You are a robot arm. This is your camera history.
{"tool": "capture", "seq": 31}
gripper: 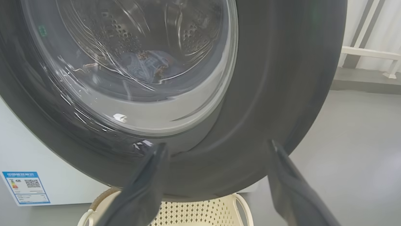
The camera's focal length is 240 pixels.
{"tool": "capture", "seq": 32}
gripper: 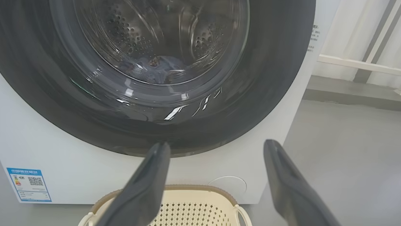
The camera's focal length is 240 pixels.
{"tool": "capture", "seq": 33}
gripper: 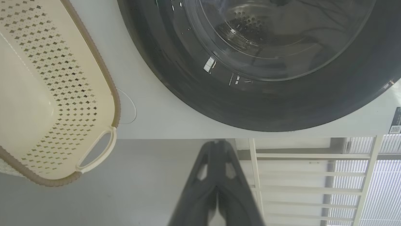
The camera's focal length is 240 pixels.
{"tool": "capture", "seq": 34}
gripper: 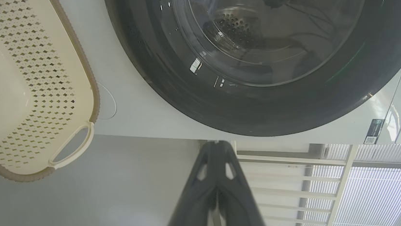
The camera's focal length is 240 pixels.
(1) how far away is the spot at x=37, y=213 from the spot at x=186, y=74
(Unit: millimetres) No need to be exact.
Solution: 406
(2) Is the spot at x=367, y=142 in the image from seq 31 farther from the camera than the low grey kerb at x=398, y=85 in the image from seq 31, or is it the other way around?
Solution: low grey kerb at x=398, y=85 in the image from seq 31
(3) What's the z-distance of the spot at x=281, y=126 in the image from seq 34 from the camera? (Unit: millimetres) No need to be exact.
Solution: 410
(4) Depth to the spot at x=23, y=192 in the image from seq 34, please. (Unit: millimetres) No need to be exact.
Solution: 460
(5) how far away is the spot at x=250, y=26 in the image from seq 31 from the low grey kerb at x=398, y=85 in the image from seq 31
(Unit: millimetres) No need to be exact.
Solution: 1614
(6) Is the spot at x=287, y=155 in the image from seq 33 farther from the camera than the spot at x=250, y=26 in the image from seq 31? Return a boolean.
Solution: true
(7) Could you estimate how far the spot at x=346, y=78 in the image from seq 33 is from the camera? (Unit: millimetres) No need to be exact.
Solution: 346
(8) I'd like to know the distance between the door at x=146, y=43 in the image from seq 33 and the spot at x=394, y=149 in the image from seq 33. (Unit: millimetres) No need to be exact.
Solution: 1795
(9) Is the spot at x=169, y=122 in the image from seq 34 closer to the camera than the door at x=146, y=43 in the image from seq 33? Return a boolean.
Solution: false
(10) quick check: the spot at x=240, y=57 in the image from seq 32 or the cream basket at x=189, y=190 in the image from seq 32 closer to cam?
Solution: spot at x=240, y=57 in the image from seq 32
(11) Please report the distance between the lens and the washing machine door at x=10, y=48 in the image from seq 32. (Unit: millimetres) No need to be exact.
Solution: 325
